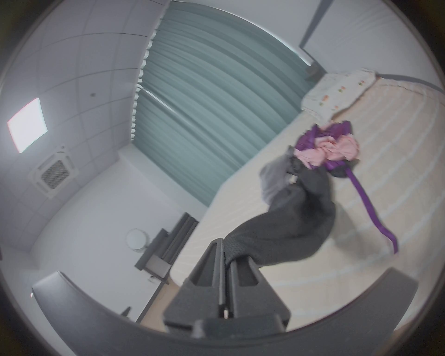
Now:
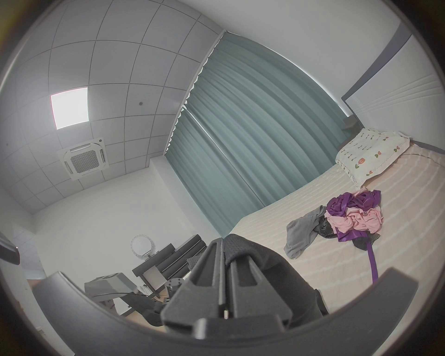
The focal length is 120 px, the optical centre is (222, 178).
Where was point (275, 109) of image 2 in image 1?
[233, 67]
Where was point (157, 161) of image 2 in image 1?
[126, 150]
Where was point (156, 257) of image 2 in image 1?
[152, 245]
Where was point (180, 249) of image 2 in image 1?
[173, 231]
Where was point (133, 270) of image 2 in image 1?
[136, 265]
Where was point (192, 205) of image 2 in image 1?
[173, 184]
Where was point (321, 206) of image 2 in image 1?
[289, 146]
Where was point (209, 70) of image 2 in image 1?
[159, 42]
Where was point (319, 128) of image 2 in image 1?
[282, 80]
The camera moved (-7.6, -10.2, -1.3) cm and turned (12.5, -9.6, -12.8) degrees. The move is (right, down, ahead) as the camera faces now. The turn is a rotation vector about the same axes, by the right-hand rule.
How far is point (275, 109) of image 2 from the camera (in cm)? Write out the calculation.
Match in image 1: (233, 67)
Lens distortion: too large to triangulate
Depth ≈ 136.5 cm
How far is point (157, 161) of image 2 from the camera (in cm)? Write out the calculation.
Match in image 1: (126, 150)
Lens distortion: too large to triangulate
Depth ≈ 316.3 cm
